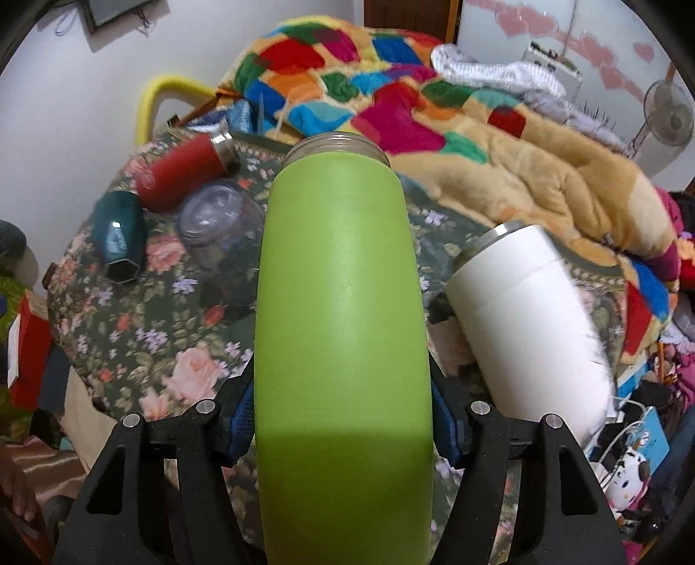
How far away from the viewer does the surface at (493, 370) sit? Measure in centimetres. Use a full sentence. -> The distance from the camera to the surface at (493, 370) comes out to 14.1 centimetres.
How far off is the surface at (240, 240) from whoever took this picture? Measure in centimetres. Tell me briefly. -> The surface at (240, 240) is at a depth of 15.8 centimetres.
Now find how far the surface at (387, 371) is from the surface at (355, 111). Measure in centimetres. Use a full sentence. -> distance from the surface at (355, 111) to the surface at (387, 371) is roughly 55.3 centimetres
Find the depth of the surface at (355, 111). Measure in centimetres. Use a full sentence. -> The range from the camera to the surface at (355, 111) is 46.9 centimetres.
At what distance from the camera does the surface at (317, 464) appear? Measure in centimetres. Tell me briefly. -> The scene depth at the surface at (317, 464) is 6.4 centimetres.
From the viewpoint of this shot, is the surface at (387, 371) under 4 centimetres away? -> No
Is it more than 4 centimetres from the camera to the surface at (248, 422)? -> Yes
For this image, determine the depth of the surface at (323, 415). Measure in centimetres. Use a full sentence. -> The surface at (323, 415) has a depth from the camera of 6.9 centimetres.
